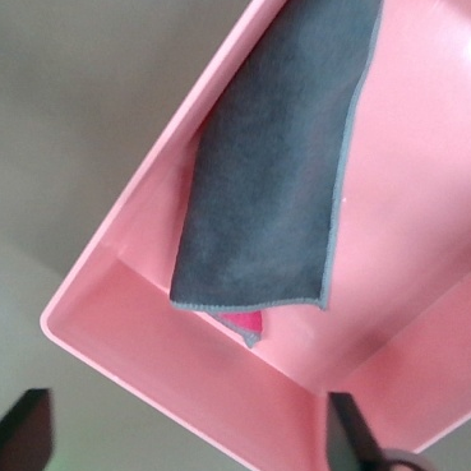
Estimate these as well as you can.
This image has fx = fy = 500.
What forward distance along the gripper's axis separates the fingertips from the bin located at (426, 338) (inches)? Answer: around 7.1 inches
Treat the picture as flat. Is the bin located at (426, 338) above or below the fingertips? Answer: above
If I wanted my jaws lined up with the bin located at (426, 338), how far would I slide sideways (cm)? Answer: right by 15.5 centimetres
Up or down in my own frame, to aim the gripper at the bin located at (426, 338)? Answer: down
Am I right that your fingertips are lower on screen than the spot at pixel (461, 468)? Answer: no
